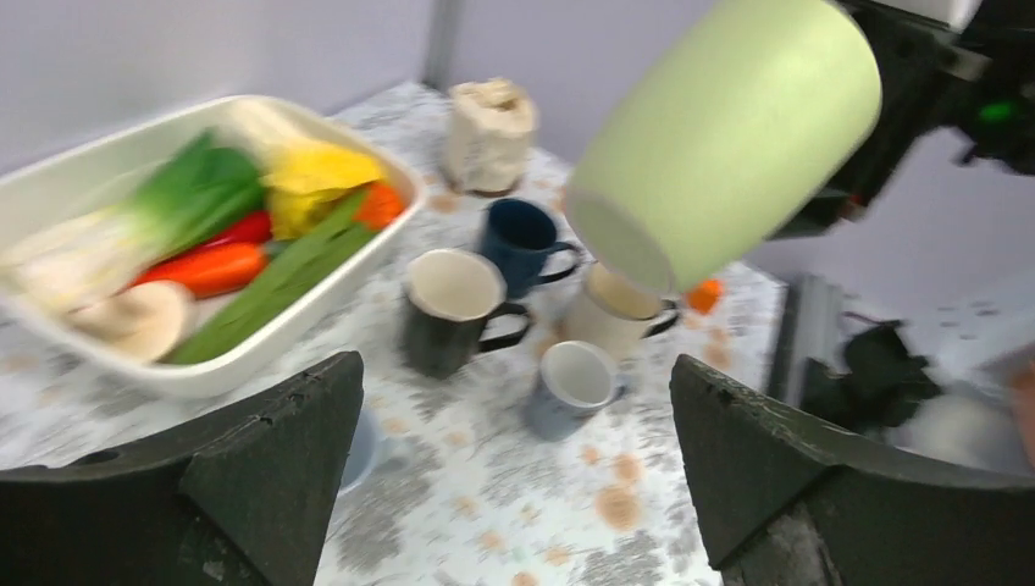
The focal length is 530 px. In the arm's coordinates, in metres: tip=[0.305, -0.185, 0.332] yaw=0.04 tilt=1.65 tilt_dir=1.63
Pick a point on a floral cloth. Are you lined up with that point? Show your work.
Floral cloth: at (504, 509)
Where the gripper would land if lowered vertically: below the picture
Offset right in the picture ~ 0.070 m
Offset up in the picture ~ 0.095 m
Picture right, in the arm's axes = (cos(yaw), sin(yaw)) = (cos(0.04), sin(0.04)) = (0.999, 0.040)
Picture up, in the arm's axes = (-sin(yaw), cos(yaw)) = (-0.040, 0.999)
Move = offset right * picture right + offset up * picture up = 0.070 * (0.999, 0.040) + 0.095 * (-0.040, 0.999) = (0.066, 0.098) m
New position = tip + move = (0.305, -0.185) + (0.066, 0.098) = (0.371, -0.087) m
Length of the move = sqrt(0.066**2 + 0.098**2) = 0.118 m
Lined up (within 0.02 m)? 0.118 >= 0.02, so no
